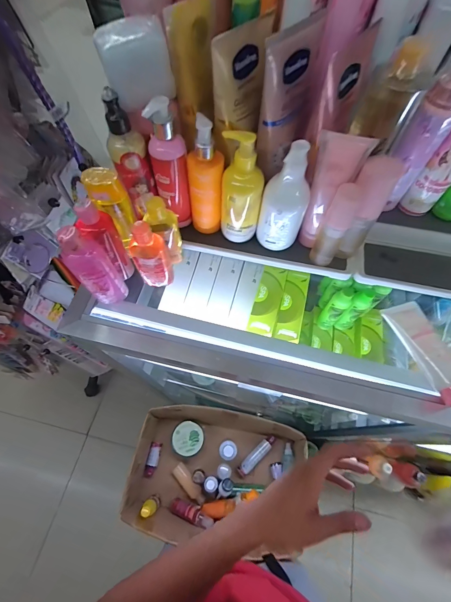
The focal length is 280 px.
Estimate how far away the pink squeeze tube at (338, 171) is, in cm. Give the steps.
Edges: (370, 138), (302, 245)
Physical size ≈ 16.8 cm
Size in pixels = √((370 − 302)² + (245 − 138)²) = 127 px
Depth = focal length × physical size / size in pixels = 280 × 16.8 / 127 = 37.0 cm
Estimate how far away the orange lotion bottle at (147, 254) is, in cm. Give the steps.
Edges: (133, 223), (166, 285)
Physical size ≈ 9.7 cm
Size in pixels = √((166 − 133)² + (285 − 223)²) = 70 px
Depth = focal length × physical size / size in pixels = 280 × 9.7 / 70 = 38.8 cm
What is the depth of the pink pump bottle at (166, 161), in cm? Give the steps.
Edges: (154, 97), (185, 226)
Physical size ≈ 18.3 cm
Size in pixels = √((185 − 154)² + (226 − 97)²) = 133 px
Depth = focal length × physical size / size in pixels = 280 × 18.3 / 133 = 38.5 cm
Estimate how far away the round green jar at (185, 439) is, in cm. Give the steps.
Edges: (187, 420), (187, 457)
Physical size ≈ 11.7 cm
Size in pixels = 457 − 420 = 37 px
Depth = focal length × physical size / size in pixels = 280 × 11.7 / 37 = 88.5 cm
